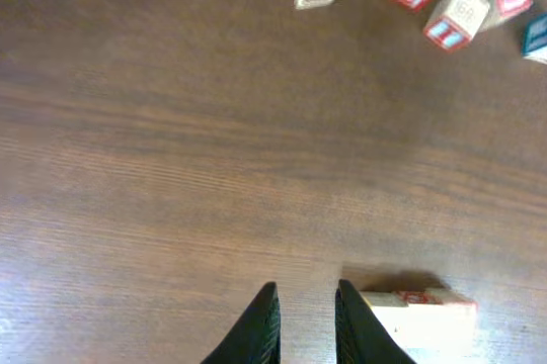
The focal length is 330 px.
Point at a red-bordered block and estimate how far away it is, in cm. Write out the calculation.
Position in the image: (446, 33)
Edge pixels: (432, 22), (461, 47)
Size in pixels = sqrt((461 - 432)**2 + (47 - 22)**2) = 38 px
Actual size ~ 3.0 cm
Distance = focal length * actual size / size in pixels = 330 * 3.0 / 38 = 26.1 cm
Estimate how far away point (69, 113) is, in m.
0.217
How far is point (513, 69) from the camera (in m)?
0.295
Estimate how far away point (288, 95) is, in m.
0.250
